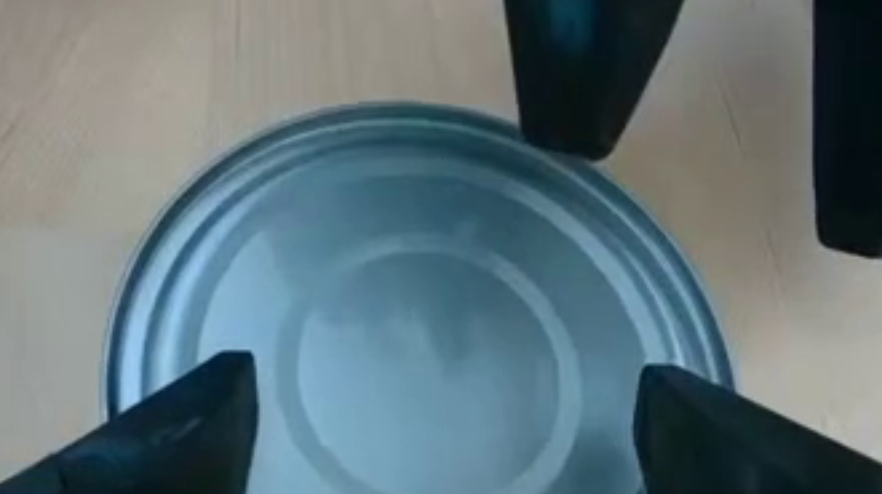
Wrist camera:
Along the direction of approach, how far does the silver-grey lid lie ahead of the tips, in centimeters? -> 0.9 centimetres
For the fingers to point straight at the silver-grey lid, how much horizontal and vertical travel is needed, in centimeters? -> 0.1 centimetres to the right and 1.3 centimetres up
